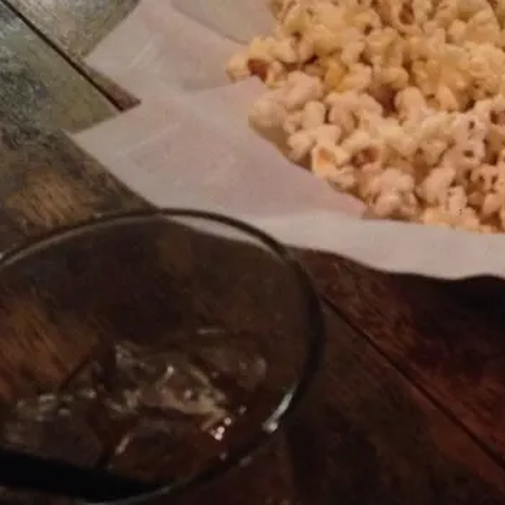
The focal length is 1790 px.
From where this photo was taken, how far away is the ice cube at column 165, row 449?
39.7 centimetres
